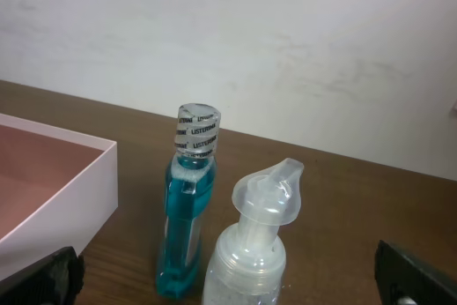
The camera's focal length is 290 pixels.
need width of the teal mouthwash bottle seen at column 187, row 212
(A) 5 mm
(B) 17 mm
(C) 9 mm
(D) 32 mm
(D) 32 mm
For this image, determine the depth of the teal mouthwash bottle seen at column 187, row 212.
(A) 420 mm
(B) 211 mm
(B) 211 mm
